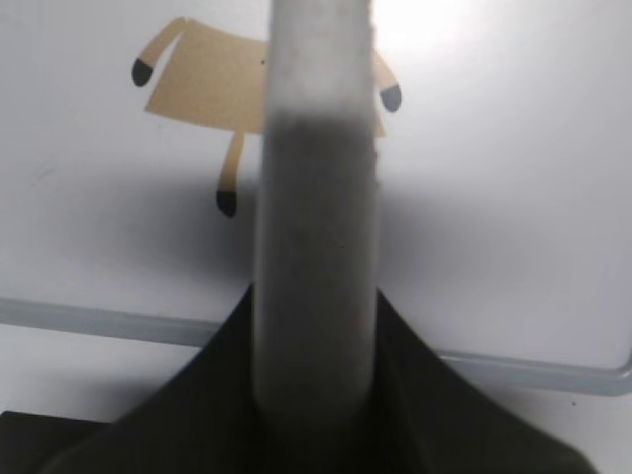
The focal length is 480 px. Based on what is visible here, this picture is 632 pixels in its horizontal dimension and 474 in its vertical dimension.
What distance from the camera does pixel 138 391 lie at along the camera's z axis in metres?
0.154

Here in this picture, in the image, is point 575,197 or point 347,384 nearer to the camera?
point 347,384

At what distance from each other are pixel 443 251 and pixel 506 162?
0.089 ft

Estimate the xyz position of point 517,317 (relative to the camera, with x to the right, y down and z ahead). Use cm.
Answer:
(5.4, 2.7, 13.0)

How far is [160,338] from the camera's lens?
0.470 ft

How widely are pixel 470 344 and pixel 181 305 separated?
0.082 meters

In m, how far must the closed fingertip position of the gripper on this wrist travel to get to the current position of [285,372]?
0.054

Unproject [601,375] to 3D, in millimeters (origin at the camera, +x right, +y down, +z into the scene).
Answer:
(77, 42, 132)

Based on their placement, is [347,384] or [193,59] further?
[193,59]

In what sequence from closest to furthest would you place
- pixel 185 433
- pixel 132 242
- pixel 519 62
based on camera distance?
pixel 185 433, pixel 519 62, pixel 132 242

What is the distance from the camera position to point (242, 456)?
0.234 feet

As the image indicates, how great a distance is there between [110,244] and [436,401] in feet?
0.334

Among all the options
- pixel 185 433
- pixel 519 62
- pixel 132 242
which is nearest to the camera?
pixel 185 433

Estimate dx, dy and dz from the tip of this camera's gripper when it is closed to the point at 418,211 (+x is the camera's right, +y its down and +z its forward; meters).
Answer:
(0.027, -0.027, 0.005)

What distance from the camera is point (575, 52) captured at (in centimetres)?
11.3

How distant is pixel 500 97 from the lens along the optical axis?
0.384ft

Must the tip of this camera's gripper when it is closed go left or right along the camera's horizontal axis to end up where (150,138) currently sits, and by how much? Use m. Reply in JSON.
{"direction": "left", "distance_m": 0.043}

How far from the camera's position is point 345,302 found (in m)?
0.066

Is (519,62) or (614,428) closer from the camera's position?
(519,62)

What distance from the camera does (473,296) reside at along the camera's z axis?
0.130m

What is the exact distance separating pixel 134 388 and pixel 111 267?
0.043 m

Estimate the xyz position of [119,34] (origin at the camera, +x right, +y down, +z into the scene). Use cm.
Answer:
(-4.9, -4.6, 12.1)

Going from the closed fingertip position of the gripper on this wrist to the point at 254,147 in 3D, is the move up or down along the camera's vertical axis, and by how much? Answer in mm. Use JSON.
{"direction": "up", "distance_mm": 44}

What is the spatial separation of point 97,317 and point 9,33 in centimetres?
8.0

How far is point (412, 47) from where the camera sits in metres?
0.116

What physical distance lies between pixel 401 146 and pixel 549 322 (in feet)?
0.202

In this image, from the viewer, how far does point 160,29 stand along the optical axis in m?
0.120
